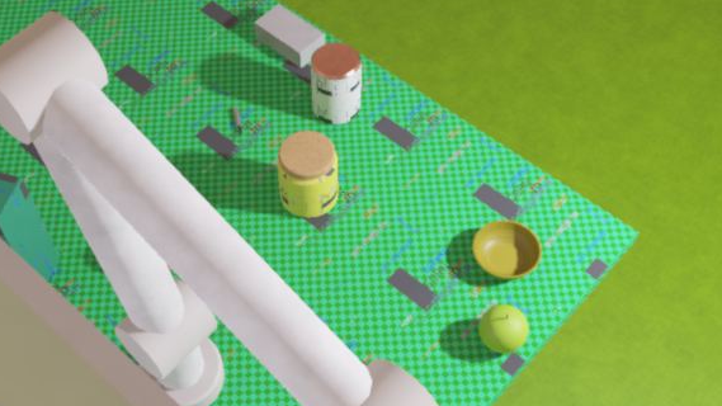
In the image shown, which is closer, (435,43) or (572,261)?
(572,261)

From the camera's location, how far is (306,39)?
1.554 meters

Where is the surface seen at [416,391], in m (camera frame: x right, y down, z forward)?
(0.047, 0.159, 0.827)

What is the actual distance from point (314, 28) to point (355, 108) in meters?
0.172

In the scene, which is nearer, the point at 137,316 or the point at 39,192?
the point at 137,316

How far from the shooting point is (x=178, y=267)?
2.722 ft

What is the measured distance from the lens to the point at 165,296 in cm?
106.7

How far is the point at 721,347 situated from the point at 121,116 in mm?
1644

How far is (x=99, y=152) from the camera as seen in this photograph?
0.822 metres

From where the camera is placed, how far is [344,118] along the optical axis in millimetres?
1489

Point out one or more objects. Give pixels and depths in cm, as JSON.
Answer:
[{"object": "jar", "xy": [307, 174], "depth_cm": 131.9}, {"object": "bowl", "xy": [506, 249], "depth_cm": 137.3}, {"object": "block", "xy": [288, 34], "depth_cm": 156.1}, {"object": "can", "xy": [335, 83], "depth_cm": 141.8}]

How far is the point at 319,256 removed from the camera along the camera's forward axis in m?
1.367

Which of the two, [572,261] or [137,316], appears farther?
[572,261]

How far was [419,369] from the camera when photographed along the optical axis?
1272 mm

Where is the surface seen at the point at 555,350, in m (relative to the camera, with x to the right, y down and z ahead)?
(0.412, 0.315, 2.105)

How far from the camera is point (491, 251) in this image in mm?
1370

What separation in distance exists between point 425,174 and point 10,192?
592 millimetres

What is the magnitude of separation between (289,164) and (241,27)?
39.0 cm
